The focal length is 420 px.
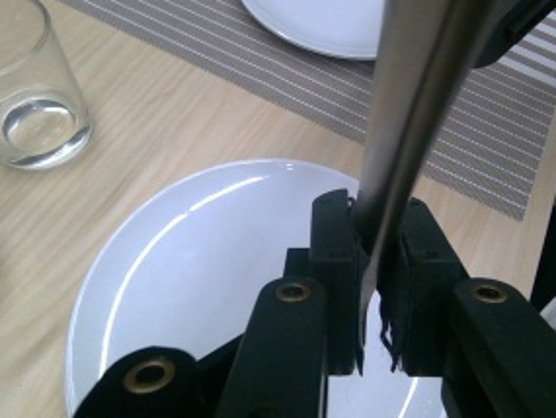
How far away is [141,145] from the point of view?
1.006ft

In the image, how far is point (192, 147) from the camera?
30.7 cm

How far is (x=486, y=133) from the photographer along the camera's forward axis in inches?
12.64

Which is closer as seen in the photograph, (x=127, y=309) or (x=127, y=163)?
(x=127, y=309)

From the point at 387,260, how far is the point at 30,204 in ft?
0.865

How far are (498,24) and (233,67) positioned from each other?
0.221 metres

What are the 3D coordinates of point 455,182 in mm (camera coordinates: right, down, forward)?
(131, -19, 298)

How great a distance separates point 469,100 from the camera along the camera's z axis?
33.7cm

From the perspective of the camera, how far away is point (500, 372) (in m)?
0.053

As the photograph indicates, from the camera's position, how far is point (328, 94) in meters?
0.333

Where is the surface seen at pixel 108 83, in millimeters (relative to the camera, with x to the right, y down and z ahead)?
(-126, -94, 332)

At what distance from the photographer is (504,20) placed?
0.164 meters

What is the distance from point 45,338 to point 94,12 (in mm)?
263

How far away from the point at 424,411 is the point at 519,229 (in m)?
0.151

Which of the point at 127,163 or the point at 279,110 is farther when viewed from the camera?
the point at 279,110

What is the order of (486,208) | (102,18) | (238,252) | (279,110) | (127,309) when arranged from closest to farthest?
(127,309), (238,252), (486,208), (279,110), (102,18)

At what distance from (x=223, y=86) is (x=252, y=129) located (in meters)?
0.047

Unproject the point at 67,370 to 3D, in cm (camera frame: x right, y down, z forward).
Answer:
(-10.1, 7.8, 21.7)

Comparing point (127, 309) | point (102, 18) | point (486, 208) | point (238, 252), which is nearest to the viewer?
point (127, 309)

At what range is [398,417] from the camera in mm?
213

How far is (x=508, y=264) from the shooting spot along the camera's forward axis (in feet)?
0.884

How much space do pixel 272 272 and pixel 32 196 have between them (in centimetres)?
16.1

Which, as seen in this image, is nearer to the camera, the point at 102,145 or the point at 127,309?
the point at 127,309
